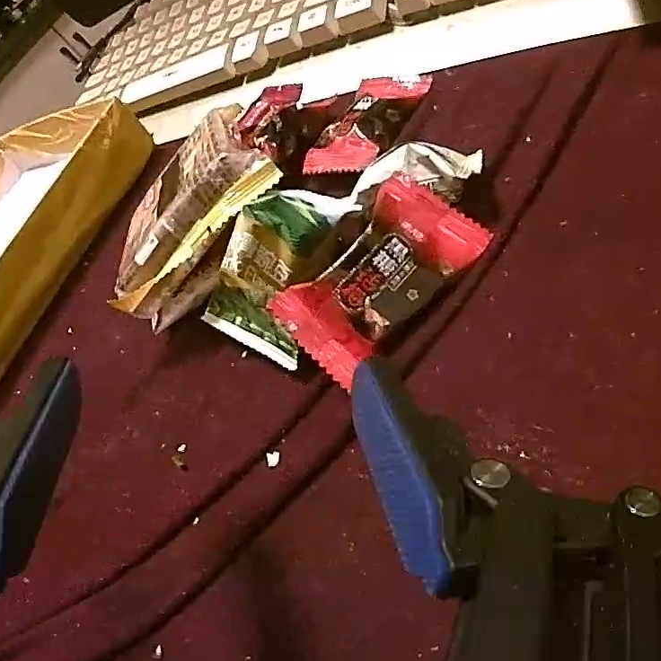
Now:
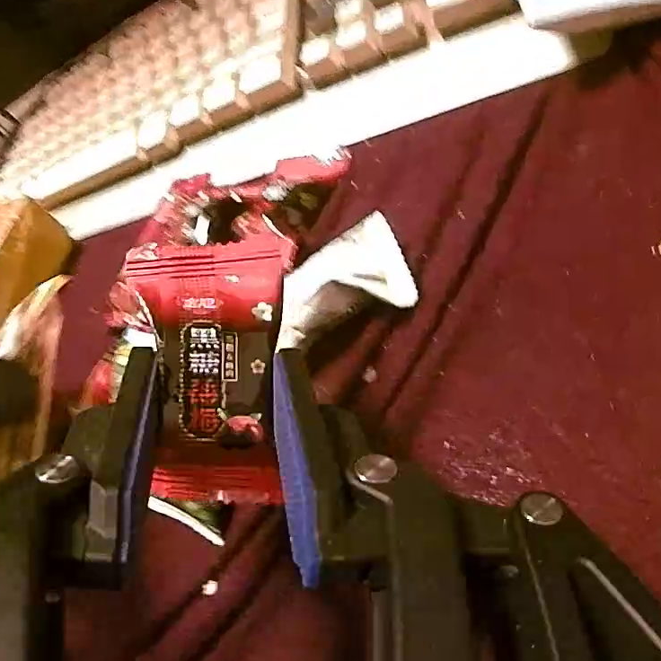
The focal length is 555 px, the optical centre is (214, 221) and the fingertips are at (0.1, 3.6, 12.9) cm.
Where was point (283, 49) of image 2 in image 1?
out of view
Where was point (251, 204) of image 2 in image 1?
[342, 114]
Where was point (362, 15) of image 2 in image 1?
out of view
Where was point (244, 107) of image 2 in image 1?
[335, 33]
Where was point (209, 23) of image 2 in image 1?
out of view
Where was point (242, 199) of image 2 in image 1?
[329, 112]
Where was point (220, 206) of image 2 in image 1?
[306, 117]
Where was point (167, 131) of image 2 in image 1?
[258, 49]
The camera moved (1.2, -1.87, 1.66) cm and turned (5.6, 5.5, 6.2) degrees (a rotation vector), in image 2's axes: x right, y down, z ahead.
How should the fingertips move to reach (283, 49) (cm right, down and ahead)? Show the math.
Same point in image 1: out of view, so can't triangulate
Estimated depth ~ 25.4 cm
Right of the camera ~ 3.3 cm
Down from the camera ~ -8.2 cm
Offset = (right, down, depth) - fingertips = (3.3, -8.2, 25.4) - (0.1, 3.6, 12.9) = (3.2, -11.8, 12.5) cm
Is that point where the fingertips would close? no
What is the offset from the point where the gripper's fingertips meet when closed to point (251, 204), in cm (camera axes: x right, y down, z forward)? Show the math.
Same point in image 1: (342, 114)
Lens distortion: small
Without the rotation = (342, 114) rotated by (-5.6, -5.5, -6.2) degrees = (277, 161)
Parallax in y = 161 - 204 = -43 px
Pixels from centre = 161 - 221 = -60 px
Depth = (focal length * move down - pixels from centre * move ahead) / parallax = (555 * (-1.87) - (-60) * 1.66) / (-43) = (-1037.85 - (-99.6)) / (-43) = -938.25 / (-43) = 21.8 cm
Right of the camera = (x - centre x) * depth / focal length = (251 - 214) * 21.8 / 555 = 1.5 cm
Down from the camera = (y - centre y) * depth / focal length = (204 - 221) * 21.8 / 555 = -0.7 cm
Offset = (right, down, depth) - fingertips = (1.5, -0.7, 21.8) - (0.1, 3.6, 12.9) = (1.4, -4.3, 8.9) cm
Is that point where the fingertips would close? no
